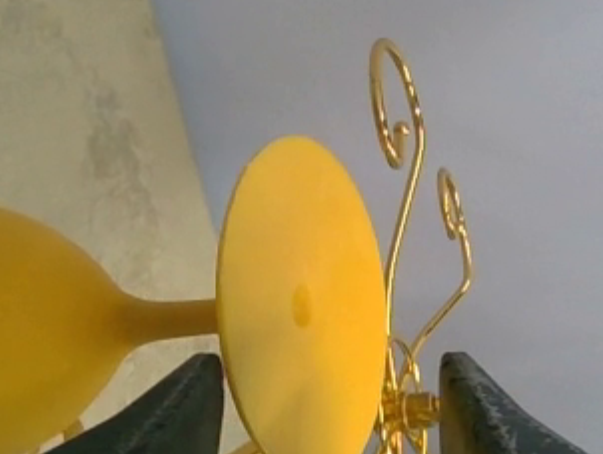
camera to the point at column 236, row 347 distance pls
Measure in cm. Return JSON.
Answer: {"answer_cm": 14.1}
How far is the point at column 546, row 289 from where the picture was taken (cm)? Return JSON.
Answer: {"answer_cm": 81.0}
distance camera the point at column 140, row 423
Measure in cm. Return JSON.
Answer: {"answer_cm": 10.5}
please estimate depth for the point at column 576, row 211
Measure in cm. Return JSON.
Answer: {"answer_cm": 77.7}
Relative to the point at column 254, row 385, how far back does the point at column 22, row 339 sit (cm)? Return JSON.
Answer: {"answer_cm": 4.1}
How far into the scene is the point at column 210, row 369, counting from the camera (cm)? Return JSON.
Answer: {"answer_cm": 13.3}
